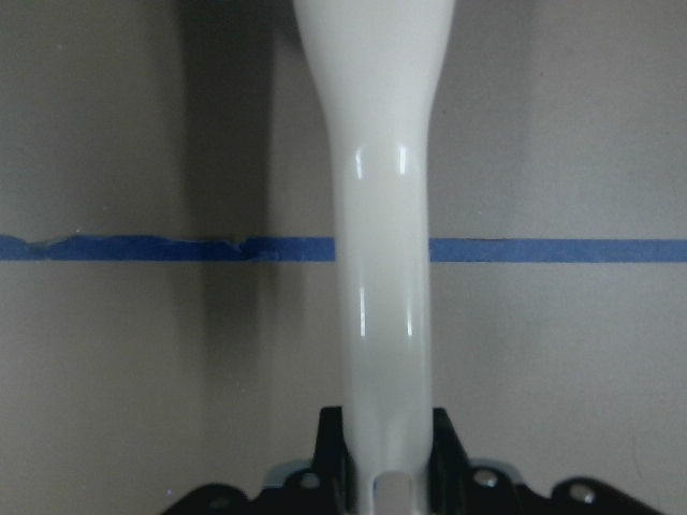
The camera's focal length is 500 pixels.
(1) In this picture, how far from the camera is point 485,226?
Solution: 19 cm
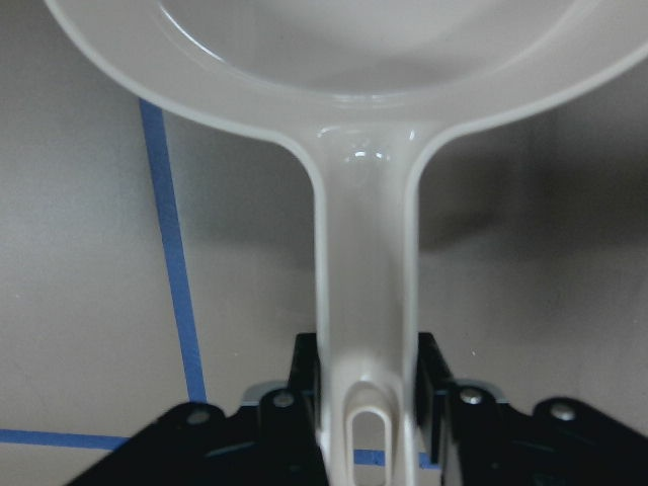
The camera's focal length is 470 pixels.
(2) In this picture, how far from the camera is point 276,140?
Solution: 16 cm
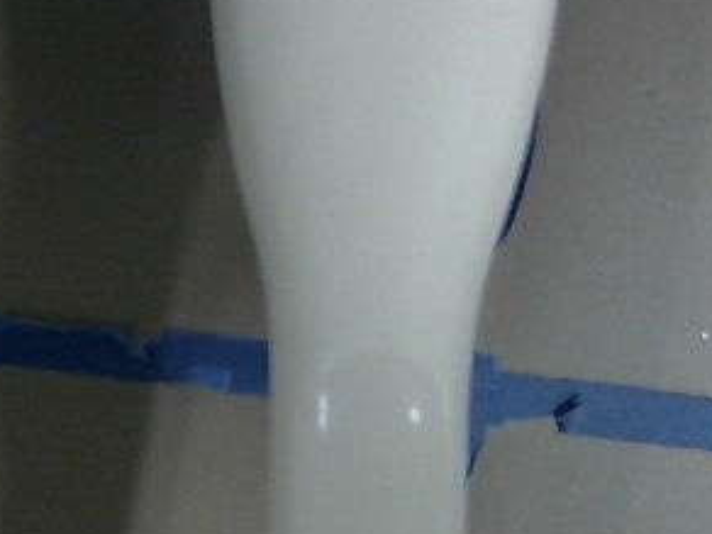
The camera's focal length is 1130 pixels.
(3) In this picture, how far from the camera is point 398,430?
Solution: 13 cm
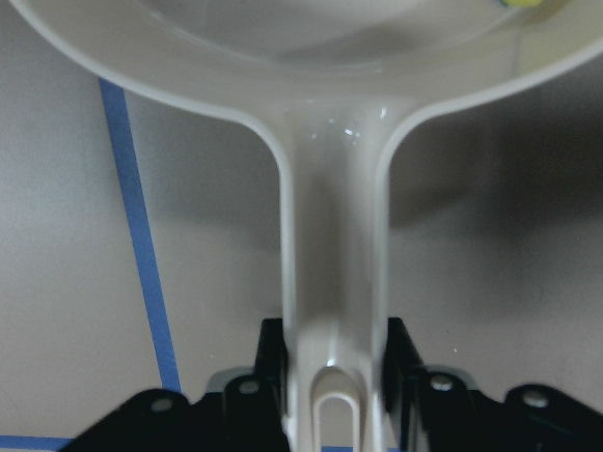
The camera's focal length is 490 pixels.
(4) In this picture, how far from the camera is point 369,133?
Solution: 16 cm
